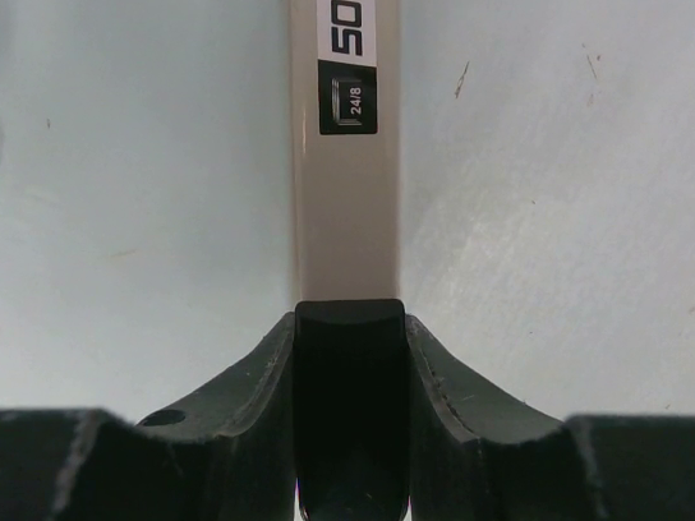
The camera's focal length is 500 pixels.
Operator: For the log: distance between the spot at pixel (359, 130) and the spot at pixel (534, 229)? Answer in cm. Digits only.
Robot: 7.5
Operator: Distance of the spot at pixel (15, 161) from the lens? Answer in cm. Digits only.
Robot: 15.9
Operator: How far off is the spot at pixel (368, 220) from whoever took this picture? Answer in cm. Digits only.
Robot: 12.5
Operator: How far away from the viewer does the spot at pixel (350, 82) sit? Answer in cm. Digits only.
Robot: 12.2
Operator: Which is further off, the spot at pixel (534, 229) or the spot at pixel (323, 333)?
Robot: spot at pixel (534, 229)
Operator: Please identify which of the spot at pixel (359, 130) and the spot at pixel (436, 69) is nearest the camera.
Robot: spot at pixel (359, 130)
